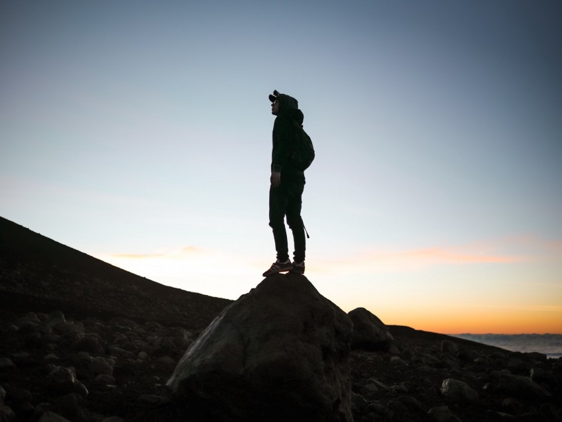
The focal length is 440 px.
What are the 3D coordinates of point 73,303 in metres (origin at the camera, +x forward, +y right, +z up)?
(16.50, -7.81, -3.49)

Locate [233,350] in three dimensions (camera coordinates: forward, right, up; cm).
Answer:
(581, -63, -185)

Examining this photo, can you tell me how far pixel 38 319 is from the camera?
1191 cm

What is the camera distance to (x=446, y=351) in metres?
17.4

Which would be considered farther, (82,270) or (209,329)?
(82,270)

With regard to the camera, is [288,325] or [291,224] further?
[291,224]

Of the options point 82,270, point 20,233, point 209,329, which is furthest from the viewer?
point 20,233

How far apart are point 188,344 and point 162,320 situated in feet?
19.8

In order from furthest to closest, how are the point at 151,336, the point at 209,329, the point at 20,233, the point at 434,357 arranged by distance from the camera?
the point at 20,233, the point at 434,357, the point at 151,336, the point at 209,329

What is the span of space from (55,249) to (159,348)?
66.1 ft

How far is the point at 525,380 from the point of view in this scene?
33.8 feet

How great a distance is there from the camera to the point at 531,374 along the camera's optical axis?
1218 cm

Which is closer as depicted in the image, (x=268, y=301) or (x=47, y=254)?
(x=268, y=301)

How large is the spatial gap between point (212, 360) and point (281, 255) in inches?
81.5

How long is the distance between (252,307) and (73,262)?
21894 mm

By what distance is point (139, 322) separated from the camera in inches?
614

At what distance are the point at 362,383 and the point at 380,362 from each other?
333 centimetres

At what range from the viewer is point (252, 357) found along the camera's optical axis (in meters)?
5.71

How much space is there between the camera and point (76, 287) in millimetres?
20219

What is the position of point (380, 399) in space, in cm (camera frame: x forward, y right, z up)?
(852, 193, -364)

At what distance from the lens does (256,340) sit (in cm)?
592

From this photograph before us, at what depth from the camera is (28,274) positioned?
2002 cm

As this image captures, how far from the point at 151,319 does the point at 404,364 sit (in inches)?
367
